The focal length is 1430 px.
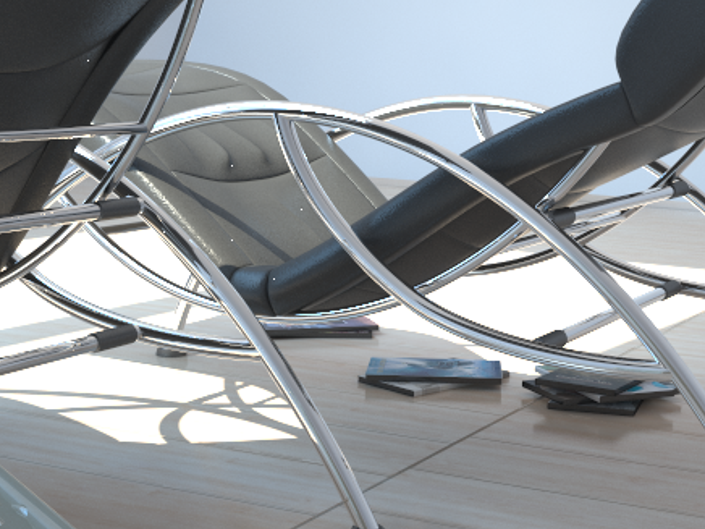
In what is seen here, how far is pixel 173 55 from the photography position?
7.18ft

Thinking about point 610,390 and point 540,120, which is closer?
point 540,120

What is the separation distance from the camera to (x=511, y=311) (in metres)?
4.23

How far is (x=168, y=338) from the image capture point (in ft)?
7.66

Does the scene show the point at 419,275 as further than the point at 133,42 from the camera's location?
Yes

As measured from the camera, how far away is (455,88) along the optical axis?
7638 millimetres

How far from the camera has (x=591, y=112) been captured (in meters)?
2.18

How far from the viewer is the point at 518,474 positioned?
103 inches

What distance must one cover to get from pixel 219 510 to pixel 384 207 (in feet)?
1.86

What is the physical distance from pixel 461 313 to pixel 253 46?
438cm

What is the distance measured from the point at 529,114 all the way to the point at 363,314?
2.52 ft

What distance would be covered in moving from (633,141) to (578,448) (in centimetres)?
74

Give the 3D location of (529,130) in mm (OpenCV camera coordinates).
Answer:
(279, -212, 2250)

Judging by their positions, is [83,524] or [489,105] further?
[489,105]

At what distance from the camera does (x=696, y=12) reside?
81.4 inches

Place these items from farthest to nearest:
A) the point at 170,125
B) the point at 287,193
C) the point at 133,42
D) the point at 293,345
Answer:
the point at 293,345 → the point at 287,193 → the point at 170,125 → the point at 133,42

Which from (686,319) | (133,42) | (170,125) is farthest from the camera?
(686,319)

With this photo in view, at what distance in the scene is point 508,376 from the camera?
338 centimetres

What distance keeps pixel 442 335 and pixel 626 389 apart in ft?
2.84

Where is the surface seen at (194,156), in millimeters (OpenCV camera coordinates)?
(-302, -211, 2837)

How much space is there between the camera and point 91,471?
2.63 meters

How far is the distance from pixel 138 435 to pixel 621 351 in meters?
1.38

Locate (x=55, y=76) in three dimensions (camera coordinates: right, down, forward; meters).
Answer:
(-0.41, -0.27, 2.09)
